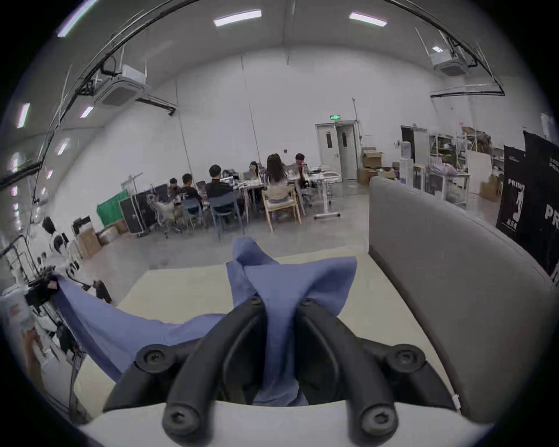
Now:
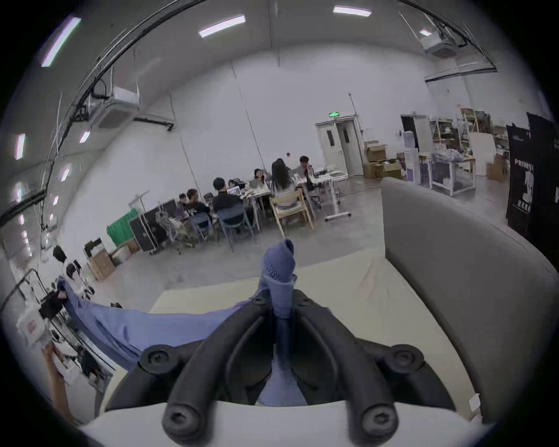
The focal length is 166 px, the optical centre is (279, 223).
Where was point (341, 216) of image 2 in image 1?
[330, 215]
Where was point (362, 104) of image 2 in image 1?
[364, 111]
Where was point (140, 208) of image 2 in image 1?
[132, 190]
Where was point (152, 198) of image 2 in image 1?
[145, 180]
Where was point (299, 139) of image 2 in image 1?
[297, 137]
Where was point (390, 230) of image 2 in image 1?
[375, 226]
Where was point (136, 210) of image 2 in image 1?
[128, 191]
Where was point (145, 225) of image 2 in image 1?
[136, 206]
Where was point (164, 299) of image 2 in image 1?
[147, 278]
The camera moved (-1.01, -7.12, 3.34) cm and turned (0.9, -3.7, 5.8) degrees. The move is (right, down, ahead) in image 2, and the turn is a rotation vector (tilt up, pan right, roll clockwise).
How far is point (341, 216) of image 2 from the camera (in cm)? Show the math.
Same point in image 1: (330, 215)
Lens distortion: small
Corrected for the turn = (330, 215) rotated by (-0.9, 3.7, -5.8) degrees = (341, 212)
Disparity in y = 212 − 216 = -4 px, too small to triangulate
Estimated depth ≈ 285.6 cm
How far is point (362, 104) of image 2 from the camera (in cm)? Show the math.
Same point in image 1: (364, 111)
Lens distortion: too large to triangulate
Estimated depth ≈ 442.1 cm
